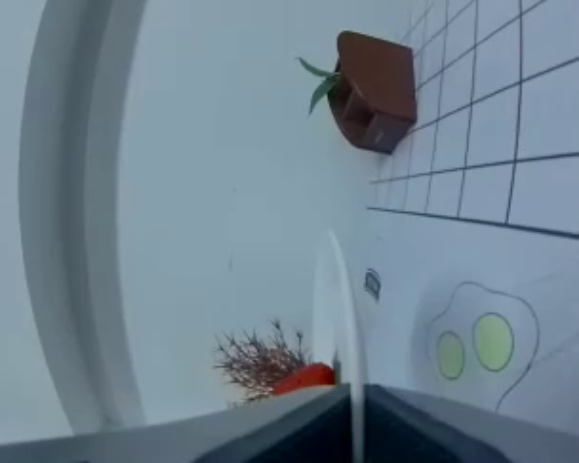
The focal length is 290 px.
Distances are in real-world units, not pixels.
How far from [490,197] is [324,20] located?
0.587 metres

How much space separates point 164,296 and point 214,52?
557mm

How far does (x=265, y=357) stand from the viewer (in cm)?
48.0

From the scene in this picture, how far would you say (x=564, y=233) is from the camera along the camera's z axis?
4.76 inches

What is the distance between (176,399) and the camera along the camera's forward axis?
74.3cm

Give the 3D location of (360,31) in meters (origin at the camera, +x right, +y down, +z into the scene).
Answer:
(0.141, -0.458, 0.568)

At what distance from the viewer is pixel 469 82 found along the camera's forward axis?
0.230m

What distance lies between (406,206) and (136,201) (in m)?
0.574

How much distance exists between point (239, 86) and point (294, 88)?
118mm

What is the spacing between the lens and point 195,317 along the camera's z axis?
0.694m

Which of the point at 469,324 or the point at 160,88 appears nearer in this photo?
the point at 469,324

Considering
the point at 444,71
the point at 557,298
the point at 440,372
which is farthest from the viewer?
the point at 444,71

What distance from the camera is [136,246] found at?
2.167ft

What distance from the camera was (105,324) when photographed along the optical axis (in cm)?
69.8

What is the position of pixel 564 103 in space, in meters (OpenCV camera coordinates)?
(0.167, -0.085, 0.120)

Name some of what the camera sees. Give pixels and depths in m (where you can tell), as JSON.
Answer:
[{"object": "plate", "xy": [343, 324]}, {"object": "line drawing", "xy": [477, 345], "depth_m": 0.193}]

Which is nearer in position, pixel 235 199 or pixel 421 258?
pixel 421 258

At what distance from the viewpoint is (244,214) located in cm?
64.8
